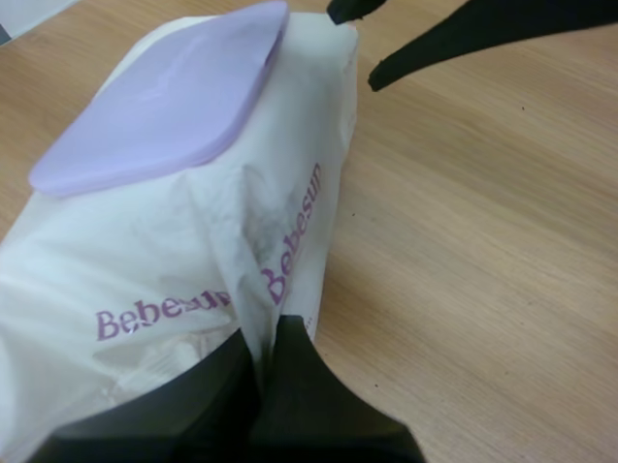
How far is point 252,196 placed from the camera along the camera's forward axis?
10.2 cm

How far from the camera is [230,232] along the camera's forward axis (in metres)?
0.10

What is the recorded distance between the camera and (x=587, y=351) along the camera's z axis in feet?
0.64

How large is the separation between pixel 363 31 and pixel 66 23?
0.725ft

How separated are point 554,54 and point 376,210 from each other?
21.5cm

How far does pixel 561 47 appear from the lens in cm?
29.9

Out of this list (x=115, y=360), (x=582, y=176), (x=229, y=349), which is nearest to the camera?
(x=229, y=349)

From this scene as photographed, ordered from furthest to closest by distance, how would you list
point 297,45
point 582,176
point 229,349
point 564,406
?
point 582,176 → point 564,406 → point 297,45 → point 229,349

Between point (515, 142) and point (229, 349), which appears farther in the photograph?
point (515, 142)

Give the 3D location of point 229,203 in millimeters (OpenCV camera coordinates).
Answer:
(-20, -7, 97)

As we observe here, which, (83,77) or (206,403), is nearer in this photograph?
(206,403)

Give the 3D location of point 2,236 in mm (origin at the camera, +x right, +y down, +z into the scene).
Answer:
(-164, 3, 204)

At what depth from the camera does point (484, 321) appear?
0.20m

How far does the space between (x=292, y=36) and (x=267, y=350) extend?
0.12 m

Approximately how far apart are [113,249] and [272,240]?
0.144 ft

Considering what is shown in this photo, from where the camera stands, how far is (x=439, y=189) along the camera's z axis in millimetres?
233

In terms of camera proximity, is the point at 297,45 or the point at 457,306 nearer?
the point at 297,45

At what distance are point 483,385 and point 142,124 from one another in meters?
0.19

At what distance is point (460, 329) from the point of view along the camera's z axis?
0.20 meters

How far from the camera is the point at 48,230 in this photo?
0.348ft

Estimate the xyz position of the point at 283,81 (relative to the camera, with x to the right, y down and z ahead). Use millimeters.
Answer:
(-8, -50, 127)

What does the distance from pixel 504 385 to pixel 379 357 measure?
0.208 ft

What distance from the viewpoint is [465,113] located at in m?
0.26
